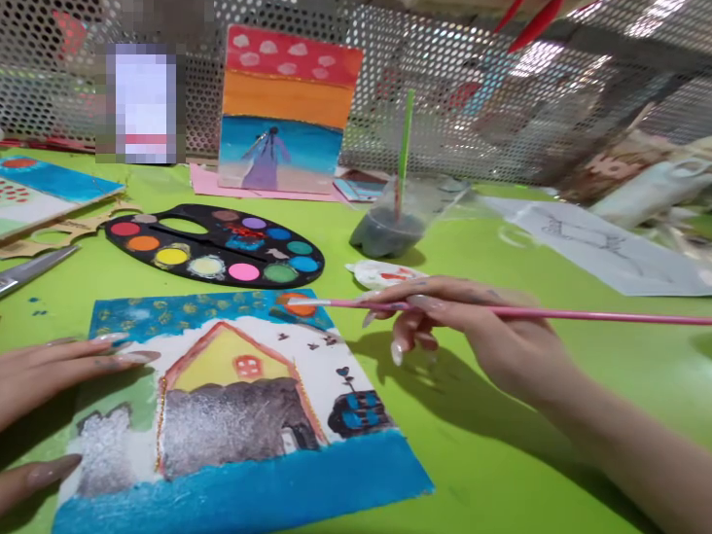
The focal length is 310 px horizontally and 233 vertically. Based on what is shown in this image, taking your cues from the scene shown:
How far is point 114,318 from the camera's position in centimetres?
17.0

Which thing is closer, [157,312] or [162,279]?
[157,312]

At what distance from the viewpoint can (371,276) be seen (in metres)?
0.314

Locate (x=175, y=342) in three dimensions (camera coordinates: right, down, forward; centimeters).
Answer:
(-11.5, 6.7, 17.6)

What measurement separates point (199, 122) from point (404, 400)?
0.503 meters

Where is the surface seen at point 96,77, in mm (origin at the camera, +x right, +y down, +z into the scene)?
(-320, -331, 323)

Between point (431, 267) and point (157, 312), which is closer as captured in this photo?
point (157, 312)

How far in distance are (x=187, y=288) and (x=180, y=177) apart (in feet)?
0.892

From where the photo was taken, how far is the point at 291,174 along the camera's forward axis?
439mm

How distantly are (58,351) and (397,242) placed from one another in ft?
1.078

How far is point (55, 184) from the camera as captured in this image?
25.3 cm

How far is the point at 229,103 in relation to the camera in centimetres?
36.3

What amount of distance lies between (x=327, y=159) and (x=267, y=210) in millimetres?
149

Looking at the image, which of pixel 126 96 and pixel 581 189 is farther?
pixel 581 189

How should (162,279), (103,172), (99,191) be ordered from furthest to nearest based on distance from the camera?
(103,172) → (99,191) → (162,279)

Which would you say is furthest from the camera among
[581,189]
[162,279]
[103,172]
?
[581,189]

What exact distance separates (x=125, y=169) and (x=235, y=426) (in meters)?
0.433

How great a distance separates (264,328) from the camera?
0.219m

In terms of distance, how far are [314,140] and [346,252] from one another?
22.8 cm

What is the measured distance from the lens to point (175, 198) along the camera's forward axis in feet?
1.086

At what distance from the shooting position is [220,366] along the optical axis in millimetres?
178

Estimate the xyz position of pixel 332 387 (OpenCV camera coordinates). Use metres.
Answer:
(-0.014, 0.104, 0.203)

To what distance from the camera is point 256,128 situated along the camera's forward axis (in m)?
0.391
